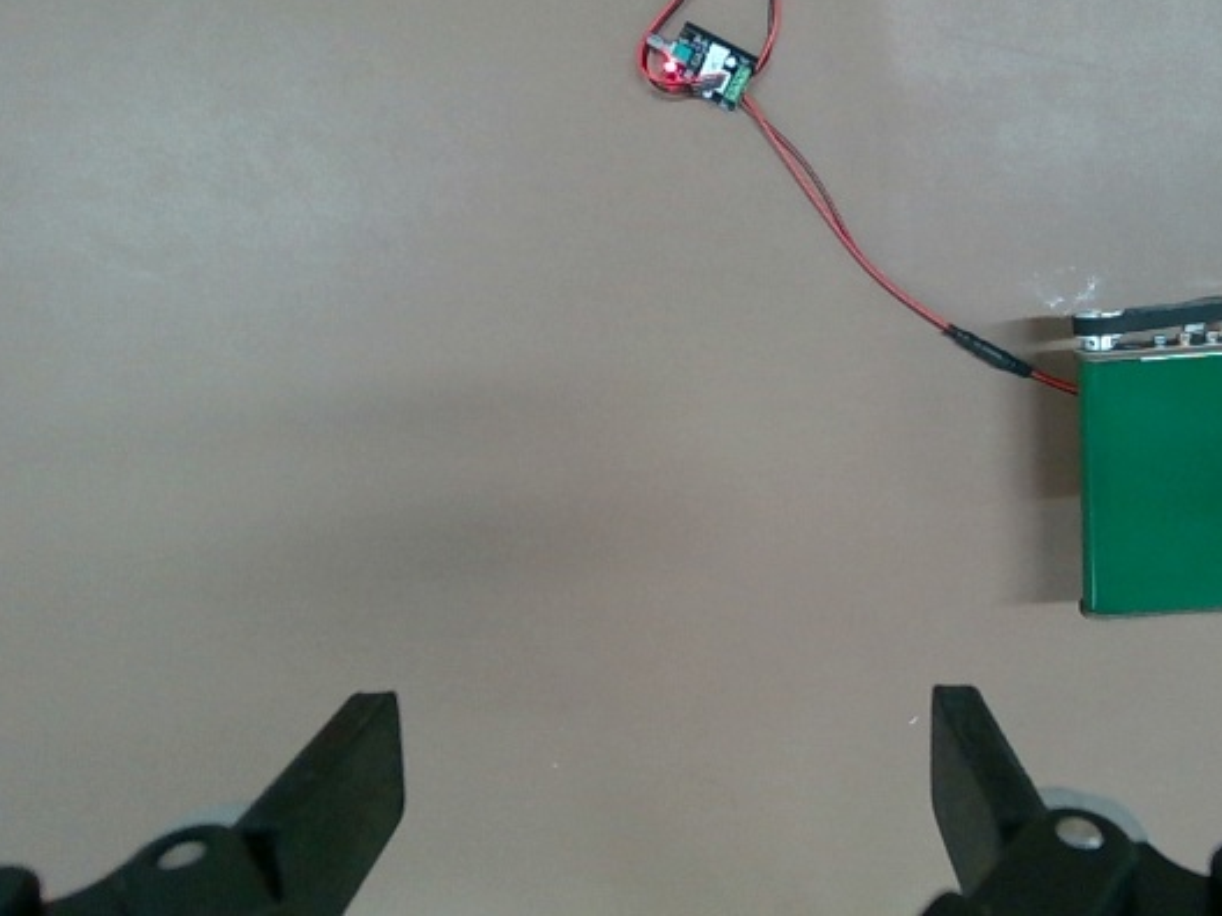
In reality, the tiny circuit board is three centimetres wide.
From the lens, the tiny circuit board is about fifty-four centimetres away.
Taking its longest dimension, the tiny circuit board measures about five centimetres.
